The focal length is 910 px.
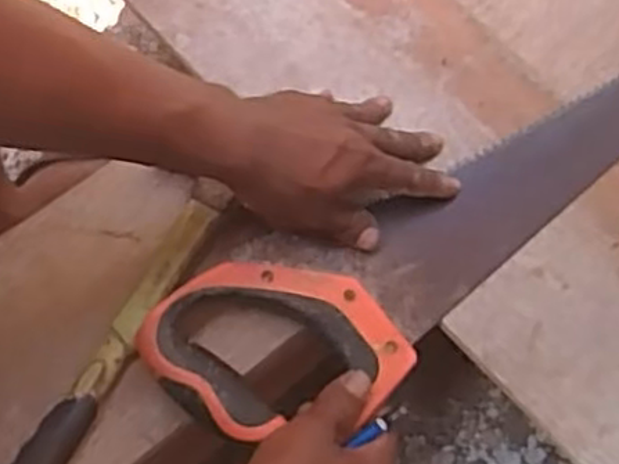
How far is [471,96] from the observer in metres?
0.631

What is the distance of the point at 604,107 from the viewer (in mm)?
625

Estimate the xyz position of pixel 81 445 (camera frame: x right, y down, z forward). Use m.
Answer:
(-0.137, 0.127, 0.535)

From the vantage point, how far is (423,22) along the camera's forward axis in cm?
65.6

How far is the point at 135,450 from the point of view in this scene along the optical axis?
536mm

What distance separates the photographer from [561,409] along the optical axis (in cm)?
54.4

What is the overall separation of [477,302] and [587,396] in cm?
8.4

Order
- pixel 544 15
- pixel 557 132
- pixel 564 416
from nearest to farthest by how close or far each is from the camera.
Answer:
pixel 564 416, pixel 557 132, pixel 544 15

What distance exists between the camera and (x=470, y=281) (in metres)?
0.576

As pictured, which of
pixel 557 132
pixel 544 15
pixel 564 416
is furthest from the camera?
pixel 544 15

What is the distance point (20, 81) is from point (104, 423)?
0.233 m

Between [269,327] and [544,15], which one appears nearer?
[269,327]

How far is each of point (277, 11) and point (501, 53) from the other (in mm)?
162

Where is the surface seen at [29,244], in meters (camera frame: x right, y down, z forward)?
(-0.185, 0.008, 0.590)

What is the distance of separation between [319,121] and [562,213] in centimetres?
18.0

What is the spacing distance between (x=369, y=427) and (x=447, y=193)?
163 millimetres

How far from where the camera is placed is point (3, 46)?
15.07 inches

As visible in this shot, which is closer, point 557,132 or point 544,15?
point 557,132

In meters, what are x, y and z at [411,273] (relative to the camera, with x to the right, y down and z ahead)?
(0.064, 0.026, 0.577)

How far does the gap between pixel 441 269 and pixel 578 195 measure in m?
0.106

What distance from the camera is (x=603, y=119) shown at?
2.035 ft

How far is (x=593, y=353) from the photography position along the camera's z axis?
0.558 metres
